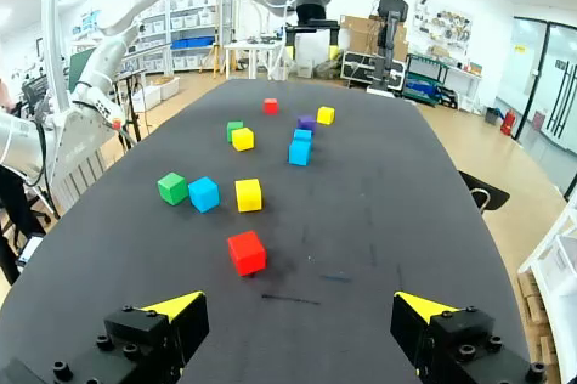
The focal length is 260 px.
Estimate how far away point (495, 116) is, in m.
3.566
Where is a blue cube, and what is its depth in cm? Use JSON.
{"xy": [205, 196], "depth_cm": 30.9}
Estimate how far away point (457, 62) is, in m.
3.592
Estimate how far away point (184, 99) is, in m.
2.825
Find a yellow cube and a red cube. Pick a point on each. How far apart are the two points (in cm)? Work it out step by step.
Yellow cube: pixel (248, 190), depth ≈ 31.7 cm
Red cube: pixel (245, 248), depth ≈ 24.7 cm
Gap across the image ≈ 6.3 cm
Depth gap = 31.7 - 24.7 = 7.0 cm
Total distance = √(gap across the image² + depth gap²) = √(6.3² + 7.0²) = 9.4 cm
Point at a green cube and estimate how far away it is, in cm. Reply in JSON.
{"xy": [173, 187], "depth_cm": 30.9}
